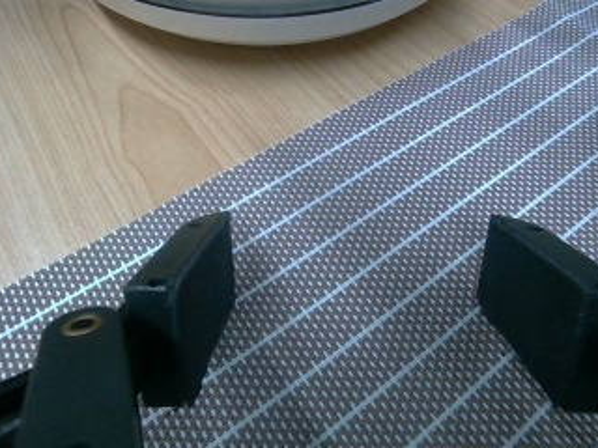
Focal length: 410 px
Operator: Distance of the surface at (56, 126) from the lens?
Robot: 13.8 centimeters
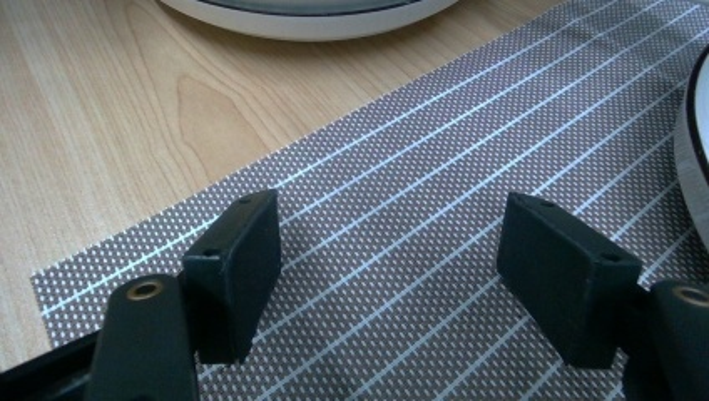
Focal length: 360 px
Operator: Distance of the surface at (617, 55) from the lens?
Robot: 15.9 centimeters
